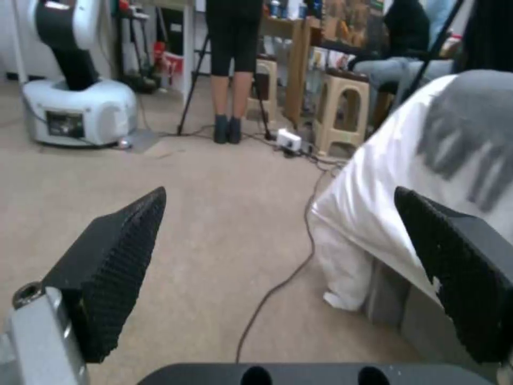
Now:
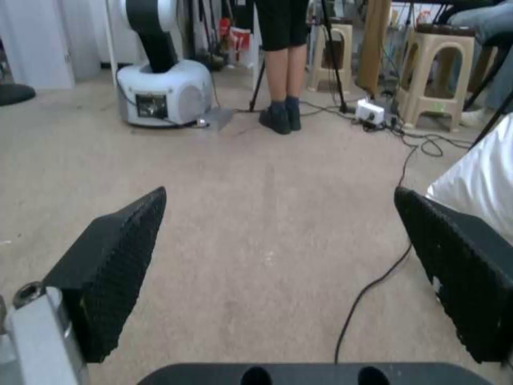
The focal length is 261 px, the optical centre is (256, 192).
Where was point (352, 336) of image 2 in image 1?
[248, 337]
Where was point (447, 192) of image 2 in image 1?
[325, 206]
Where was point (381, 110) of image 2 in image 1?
[298, 138]
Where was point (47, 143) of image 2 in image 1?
out of view
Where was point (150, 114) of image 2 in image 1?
[64, 132]
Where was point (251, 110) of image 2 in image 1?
[179, 134]
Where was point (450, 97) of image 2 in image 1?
[354, 130]
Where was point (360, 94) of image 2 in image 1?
[284, 124]
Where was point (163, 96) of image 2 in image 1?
[80, 115]
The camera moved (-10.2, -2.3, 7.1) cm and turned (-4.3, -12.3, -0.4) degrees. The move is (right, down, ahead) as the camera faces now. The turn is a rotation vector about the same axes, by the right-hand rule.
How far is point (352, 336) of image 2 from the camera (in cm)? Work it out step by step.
Same point in image 1: (248, 337)
Lens distortion: small, but non-square pixels can throw off triangulation
Estimated depth ≈ 60.1 cm
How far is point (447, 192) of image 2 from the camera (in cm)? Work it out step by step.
Same point in image 1: (325, 206)
Lens distortion: small
Corrected for the turn = (325, 206) rotated by (4.3, 12.3, 0.4) degrees = (389, 187)
Shift in x = 389 - 447 = -58 px
Pixels from centre = 389 - 256 = 133 px
Depth = (focal length * move right - pixels from centre * move ahead) / shift = (261 * (-10.2) - 133 * 7.1) / (-58) = (-2662.2 - 944.3) / (-58) = -3606.5 / (-58) = 62.2 cm
